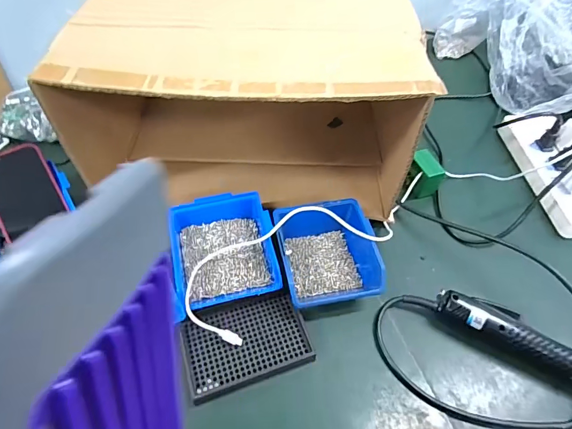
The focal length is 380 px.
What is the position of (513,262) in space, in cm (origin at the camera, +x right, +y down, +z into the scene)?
(29.2, 6.0, 50.4)

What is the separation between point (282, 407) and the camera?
40.5 centimetres

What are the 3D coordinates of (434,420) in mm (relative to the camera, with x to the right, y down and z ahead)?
(151, 209, 408)

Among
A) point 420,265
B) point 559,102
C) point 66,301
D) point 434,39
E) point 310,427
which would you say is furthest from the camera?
point 434,39

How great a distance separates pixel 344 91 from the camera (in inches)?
14.88

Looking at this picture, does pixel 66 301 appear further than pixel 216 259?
No

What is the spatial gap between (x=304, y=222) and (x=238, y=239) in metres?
0.095

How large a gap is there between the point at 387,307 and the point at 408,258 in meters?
0.081

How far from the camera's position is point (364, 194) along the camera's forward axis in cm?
57.2

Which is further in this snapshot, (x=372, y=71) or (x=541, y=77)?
(x=541, y=77)

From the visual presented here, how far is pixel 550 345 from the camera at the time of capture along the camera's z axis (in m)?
0.432

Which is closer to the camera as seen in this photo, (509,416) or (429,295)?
(509,416)

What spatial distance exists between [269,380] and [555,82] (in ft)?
2.231

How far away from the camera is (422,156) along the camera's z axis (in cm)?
56.3

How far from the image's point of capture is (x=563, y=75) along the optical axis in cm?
65.1

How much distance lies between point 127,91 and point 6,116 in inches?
15.54

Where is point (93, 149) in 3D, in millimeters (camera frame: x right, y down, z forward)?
(-242, -82, 471)

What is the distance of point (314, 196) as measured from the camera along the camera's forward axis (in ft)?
1.884

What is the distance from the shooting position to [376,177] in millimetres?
598

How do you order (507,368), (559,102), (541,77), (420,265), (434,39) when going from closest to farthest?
(507,368)
(420,265)
(559,102)
(541,77)
(434,39)

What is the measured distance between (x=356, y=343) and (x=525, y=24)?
68.8 cm

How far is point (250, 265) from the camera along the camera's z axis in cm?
48.5

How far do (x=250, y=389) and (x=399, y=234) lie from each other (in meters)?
0.279
